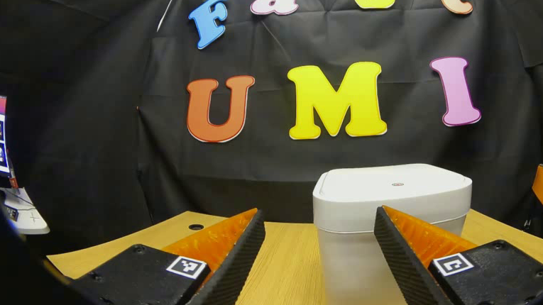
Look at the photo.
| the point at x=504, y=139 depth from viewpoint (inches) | 20 |
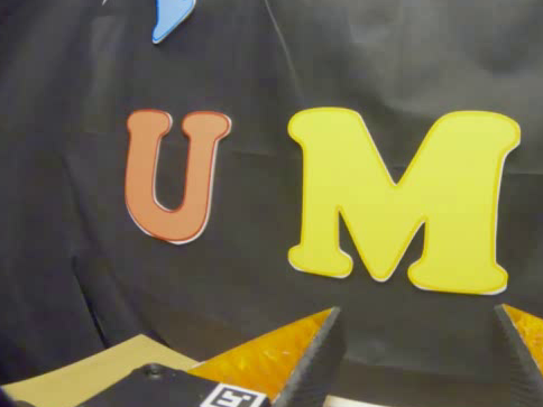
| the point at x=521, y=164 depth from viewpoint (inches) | 15 |
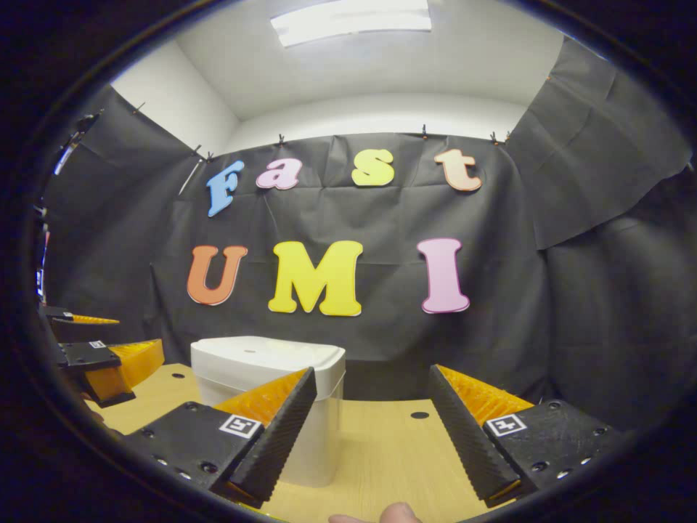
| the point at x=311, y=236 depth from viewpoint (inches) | 35 |
